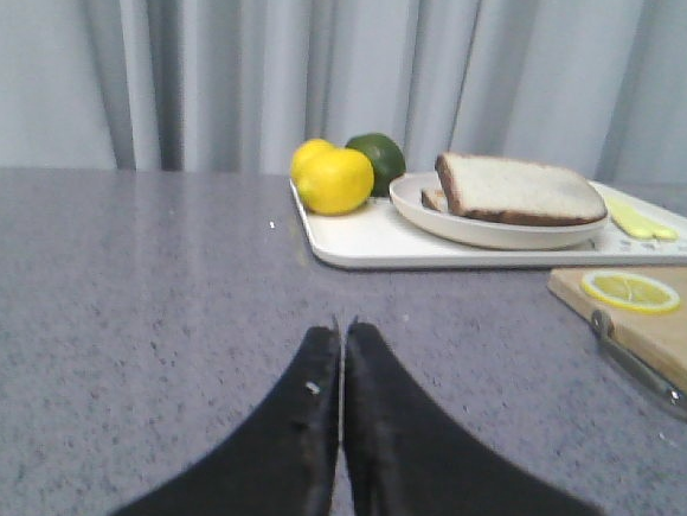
Let me know the depth of pixel <256, 274>. No need to be exact.

415 mm or so.

Let me know the depth of pixel <378, 59>. No need to be exact.

686 mm or so.

Let me know the depth of pixel <160, 4>. No need to be exact.

659 mm or so.

Let me know the depth of pixel <682, 247>. No need to be exact.

526 mm or so.

Let me know the depth of pixel <647, 133>. No need to be exact.

816 mm or so.

Let me know the depth of pixel <622, 402>. No need to be exact.

295 mm or so.

Judge whether pixel <393, 159> lies more than 400 mm away from the camera. True or false?

true

